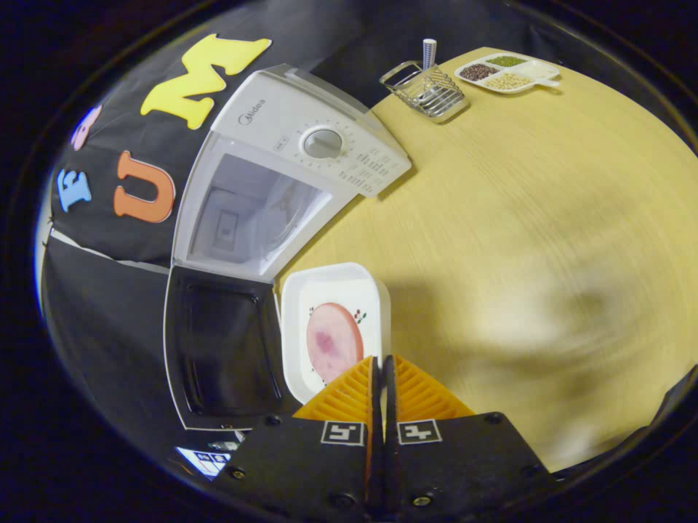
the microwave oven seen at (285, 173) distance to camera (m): 0.277
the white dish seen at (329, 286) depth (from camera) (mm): 223
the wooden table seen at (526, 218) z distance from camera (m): 0.175
